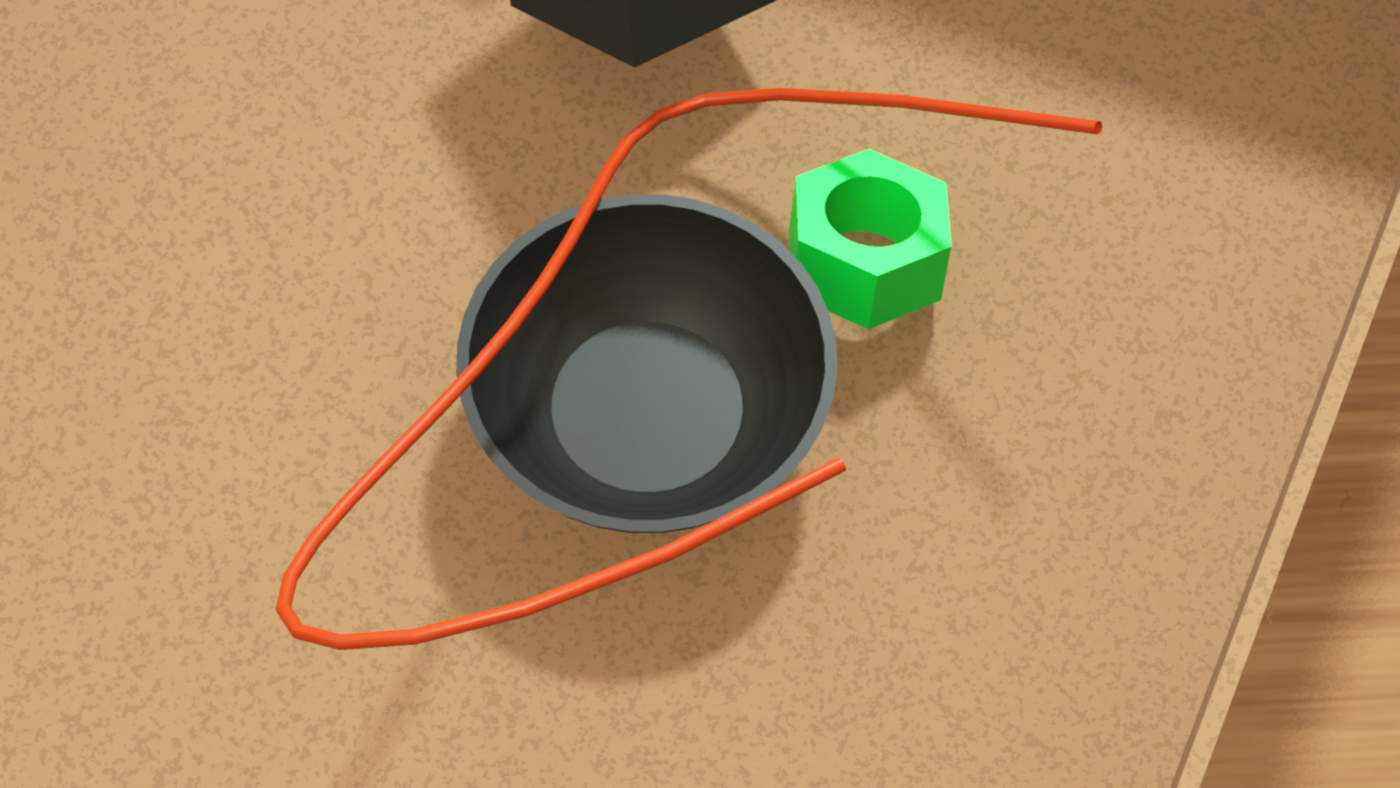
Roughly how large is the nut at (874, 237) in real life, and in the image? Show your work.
Real size ≈ 4.3 cm
Opposite edges: (845, 158), (904, 314)
Apparent size = √((904 − 845)² + (314 − 158)²) = 167 px
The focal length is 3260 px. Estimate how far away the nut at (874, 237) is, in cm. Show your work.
Depth = focal length × real size ÷ apparent size = 3260 × 4.3 ÷ 167 = 83.9 cm
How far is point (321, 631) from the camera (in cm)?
67.5
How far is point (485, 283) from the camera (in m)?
0.807
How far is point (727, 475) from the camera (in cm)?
80.8
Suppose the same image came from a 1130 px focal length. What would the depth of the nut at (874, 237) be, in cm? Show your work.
Depth = focal length × real size ÷ apparent size = 1130 × 4.3 ÷ 167 = 29.1 cm
